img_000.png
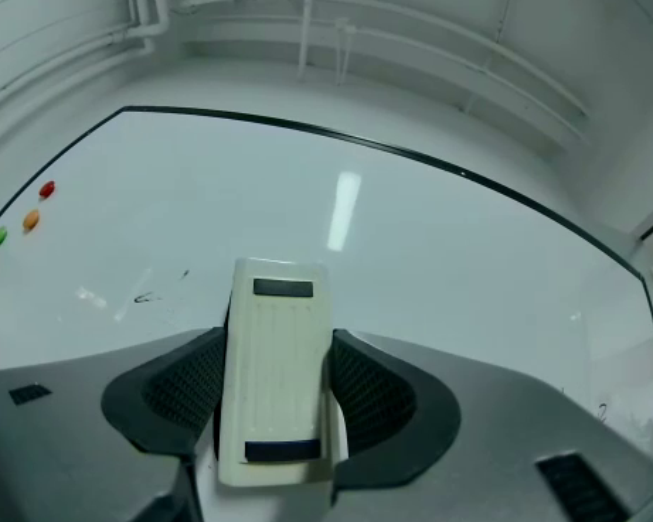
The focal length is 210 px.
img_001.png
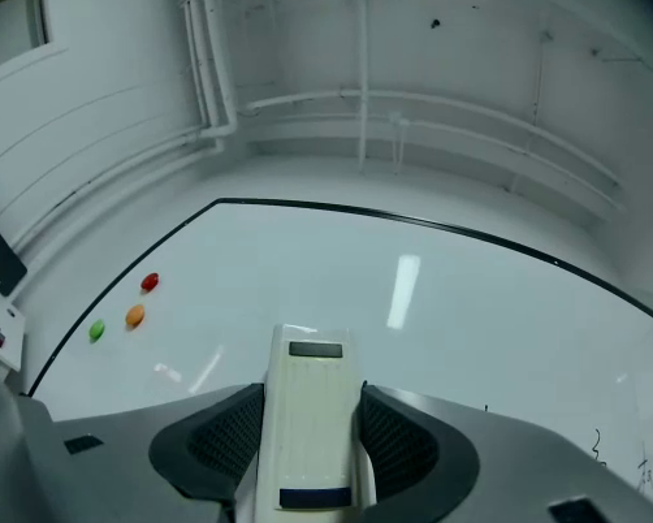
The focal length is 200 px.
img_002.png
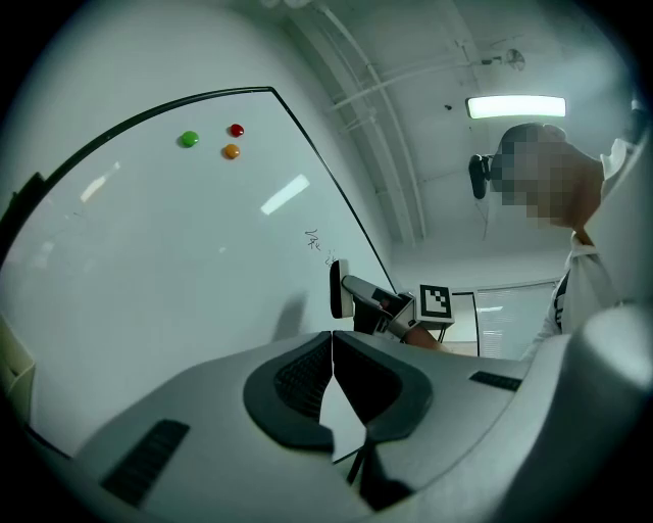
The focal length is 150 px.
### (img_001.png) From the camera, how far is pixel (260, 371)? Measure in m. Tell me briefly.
From the lens, pixel (260, 371) is about 0.128 meters away.

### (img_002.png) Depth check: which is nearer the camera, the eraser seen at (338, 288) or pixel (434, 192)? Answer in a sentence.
Of the eraser seen at (338, 288) and pixel (434, 192), the lower depth value goes to the eraser seen at (338, 288).

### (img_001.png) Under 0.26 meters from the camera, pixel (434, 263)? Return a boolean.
true

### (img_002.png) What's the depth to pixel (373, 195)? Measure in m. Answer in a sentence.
As far as I can tell, pixel (373, 195) is 2.147 meters from the camera.

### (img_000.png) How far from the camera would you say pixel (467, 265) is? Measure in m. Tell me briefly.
The camera depth at pixel (467, 265) is 0.178 meters.

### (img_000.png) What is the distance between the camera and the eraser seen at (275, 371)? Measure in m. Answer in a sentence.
The camera depth at the eraser seen at (275, 371) is 0.092 meters.

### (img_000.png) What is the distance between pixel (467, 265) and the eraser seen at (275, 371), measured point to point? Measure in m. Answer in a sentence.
Pixel (467, 265) and the eraser seen at (275, 371) sit about 0.174 meters from each other.

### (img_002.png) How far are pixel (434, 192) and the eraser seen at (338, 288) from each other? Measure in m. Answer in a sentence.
The Euclidean distance from pixel (434, 192) to the eraser seen at (338, 288) measures 2.553 meters.

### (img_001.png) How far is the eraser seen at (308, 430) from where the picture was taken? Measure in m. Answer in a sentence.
The estimated depth of the eraser seen at (308, 430) from the camera is 0.072 meters.

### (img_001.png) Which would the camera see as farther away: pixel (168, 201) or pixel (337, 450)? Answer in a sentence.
Depth comparison of pixel (168, 201) and pixel (337, 450): the farther is pixel (168, 201).

